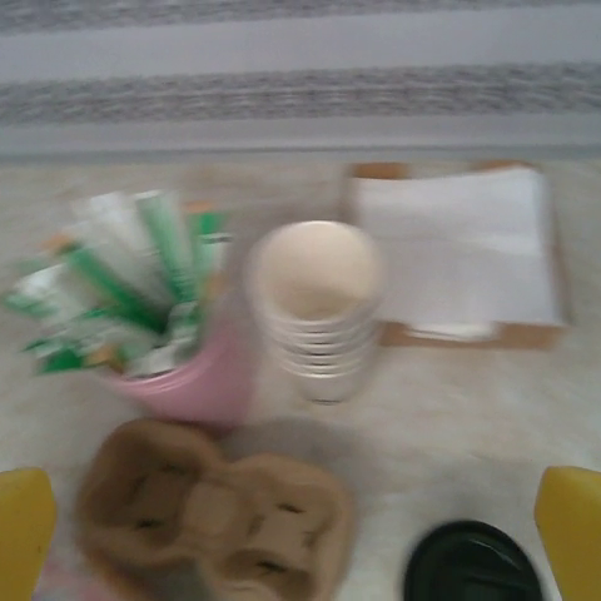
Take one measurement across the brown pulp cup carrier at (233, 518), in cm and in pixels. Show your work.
Real size ≈ 21.6 cm
Edge pixels: (82, 485), (351, 545)
Size in pixels = sqrt((351 - 82)^2 + (545 - 485)^2) = 276 px
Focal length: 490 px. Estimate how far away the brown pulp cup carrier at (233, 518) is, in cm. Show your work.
Distance from the camera = focal length * real size / size in pixels = 490 * 21.6 / 276 = 38.3 cm
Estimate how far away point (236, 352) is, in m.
0.428
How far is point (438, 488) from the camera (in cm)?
43.7
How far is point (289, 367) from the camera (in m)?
0.397
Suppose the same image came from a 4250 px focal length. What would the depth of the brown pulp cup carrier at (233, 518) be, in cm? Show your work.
Distance from the camera = focal length * real size / size in pixels = 4250 * 21.6 / 276 = 332.6 cm
